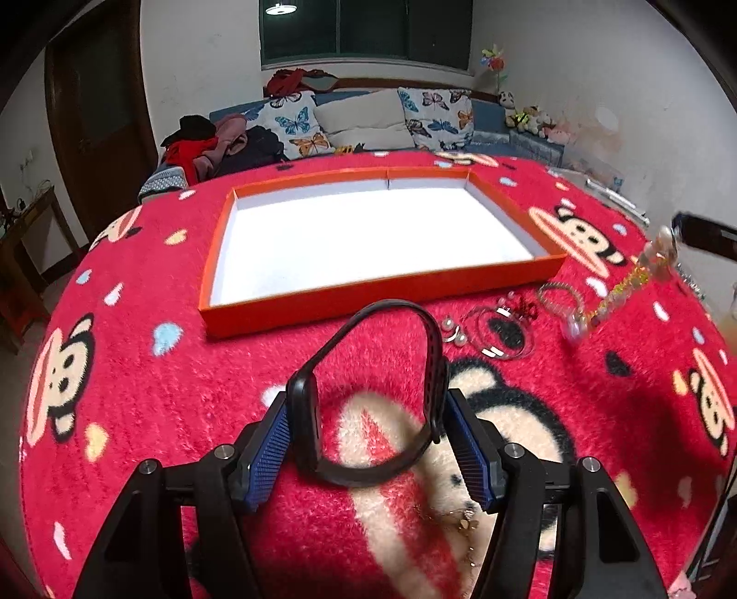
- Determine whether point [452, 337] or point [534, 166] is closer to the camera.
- Point [452, 337]
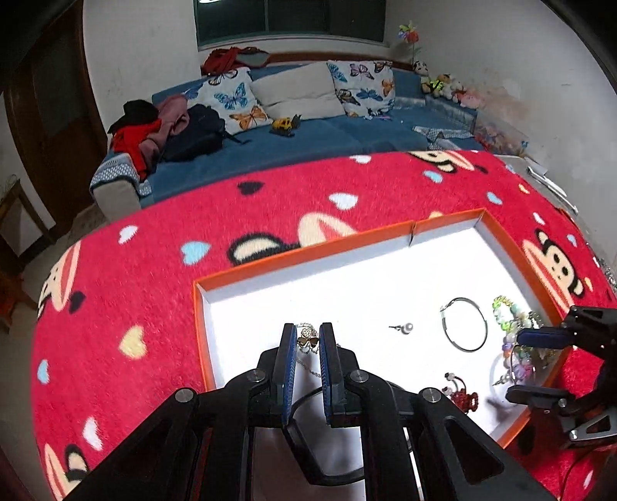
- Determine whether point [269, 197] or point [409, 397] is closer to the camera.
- Point [409, 397]
